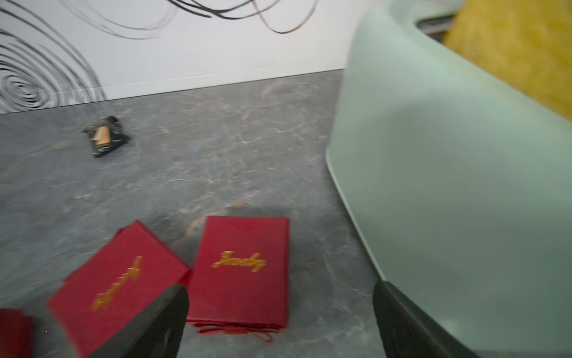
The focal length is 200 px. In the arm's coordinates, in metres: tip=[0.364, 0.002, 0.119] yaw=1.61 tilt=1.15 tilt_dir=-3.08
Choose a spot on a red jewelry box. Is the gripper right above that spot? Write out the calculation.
Red jewelry box: at (237, 288)
Going straight down, the gripper lands at: (286, 315)
Error right in the picture ≈ -0.039 m
Error up in the picture ≈ 0.017 m
Picture right, in the arm's axes = (cos(yaw), sin(yaw)) = (cos(1.61), sin(1.61)) = (-0.039, 0.999)
Picture up, in the arm's axes = (-sin(yaw), cos(yaw)) = (-0.999, -0.039)
Move = error right × picture right + error up × picture up = -0.039 × (-0.039, 0.999) + 0.017 × (-0.999, -0.039) = (-0.015, -0.040) m
Goal = tip + move = (0.364, 0.002) + (-0.015, -0.040) = (0.349, -0.038) m
Distance to move = √((-0.015)² + (-0.040)²) = 0.043 m
Lined up (within 0.02 m)? 0.043 ≥ 0.02, so no
